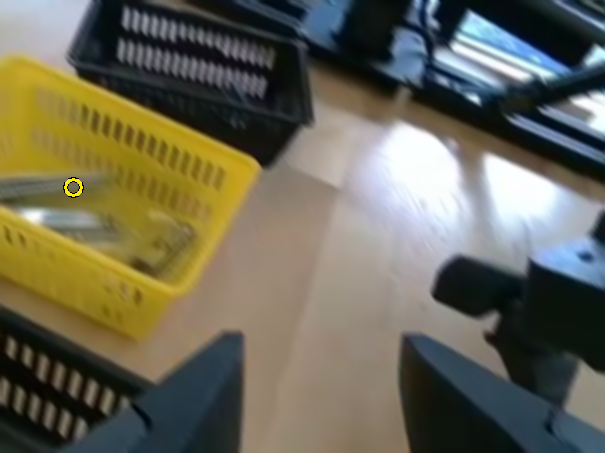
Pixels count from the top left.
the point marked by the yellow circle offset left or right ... 118mm left
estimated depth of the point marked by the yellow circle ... 326mm
